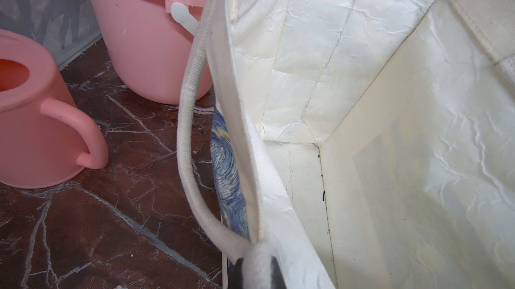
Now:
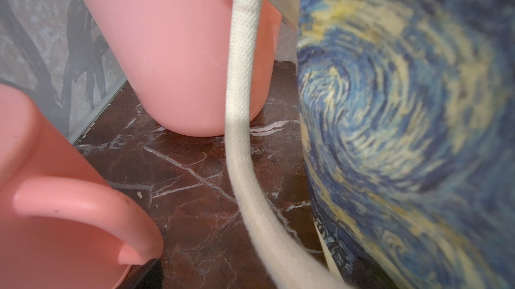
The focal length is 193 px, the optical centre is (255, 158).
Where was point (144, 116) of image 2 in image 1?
[112, 72]
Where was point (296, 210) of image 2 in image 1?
[205, 164]
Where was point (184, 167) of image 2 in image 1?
[136, 118]
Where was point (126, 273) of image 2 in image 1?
[80, 171]
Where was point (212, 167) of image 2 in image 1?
[156, 124]
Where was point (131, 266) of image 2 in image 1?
[84, 168]
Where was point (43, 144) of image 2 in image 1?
[60, 79]
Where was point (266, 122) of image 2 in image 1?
[206, 105]
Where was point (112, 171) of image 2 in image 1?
[79, 106]
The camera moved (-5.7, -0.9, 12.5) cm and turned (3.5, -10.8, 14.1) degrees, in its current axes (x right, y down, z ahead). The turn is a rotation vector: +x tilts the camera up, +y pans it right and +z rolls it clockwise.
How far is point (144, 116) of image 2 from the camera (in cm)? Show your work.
Match in image 1: (112, 72)
Lens distortion: small
Corrected for the turn = (112, 72) rotated by (-3.5, 10.8, -14.1) degrees = (151, 123)
Shift in x = 151 - 144 = 7 px, too small to triangulate
Estimated depth ≈ 26.2 cm
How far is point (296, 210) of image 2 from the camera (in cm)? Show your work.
Match in image 1: (205, 164)
Lens distortion: small
Corrected for the turn = (205, 164) rotated by (-3.5, 10.8, -14.1) degrees = (246, 183)
Shift in x = 246 - 296 = -50 px
Pixels from centre = 246 - 255 = -9 px
Depth = (focal length · move right - pixels from centre · move ahead) / shift = (193 · (-5.7) - (-9) · 12.5) / (-50) = (-1100.1 - (-112.5)) / (-50) = -987.6 / (-50) = 19.8 cm
